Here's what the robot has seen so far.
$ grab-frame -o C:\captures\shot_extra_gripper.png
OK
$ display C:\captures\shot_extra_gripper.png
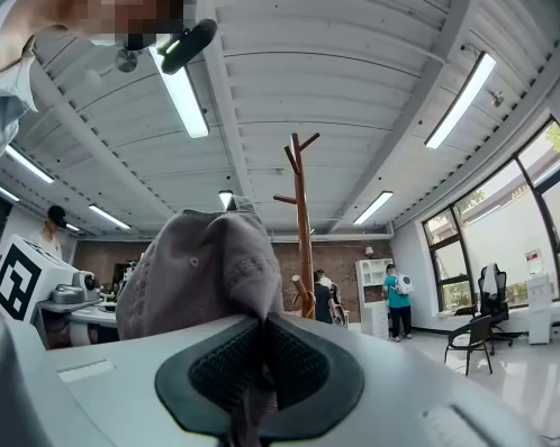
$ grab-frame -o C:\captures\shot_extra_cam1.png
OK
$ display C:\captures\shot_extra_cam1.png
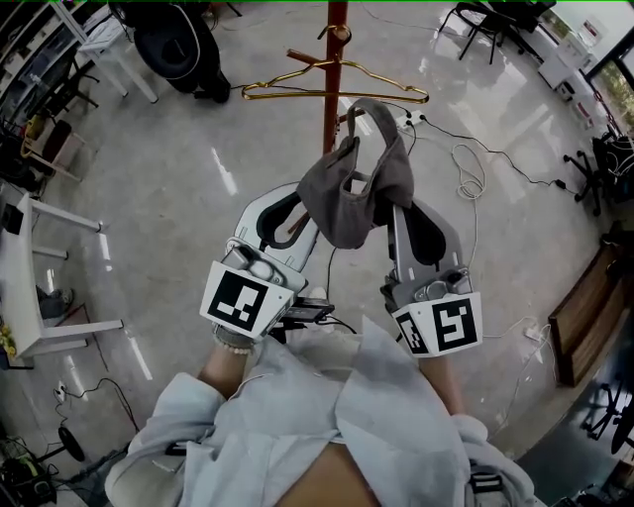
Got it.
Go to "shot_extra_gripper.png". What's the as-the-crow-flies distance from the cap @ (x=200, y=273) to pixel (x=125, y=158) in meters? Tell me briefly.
approx 3.14 meters

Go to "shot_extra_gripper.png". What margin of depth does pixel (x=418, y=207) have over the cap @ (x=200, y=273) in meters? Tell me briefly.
Around 3.30 meters deeper.

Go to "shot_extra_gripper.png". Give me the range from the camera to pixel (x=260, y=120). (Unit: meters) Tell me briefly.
That's 1.77 meters.

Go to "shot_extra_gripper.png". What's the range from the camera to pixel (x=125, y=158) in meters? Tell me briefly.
Maybe 1.95 meters.

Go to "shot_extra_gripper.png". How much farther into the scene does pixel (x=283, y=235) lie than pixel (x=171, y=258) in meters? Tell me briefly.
About 4.32 meters further away.

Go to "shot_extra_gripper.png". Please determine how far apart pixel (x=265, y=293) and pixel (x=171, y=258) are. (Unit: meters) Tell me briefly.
They're about 0.08 meters apart.

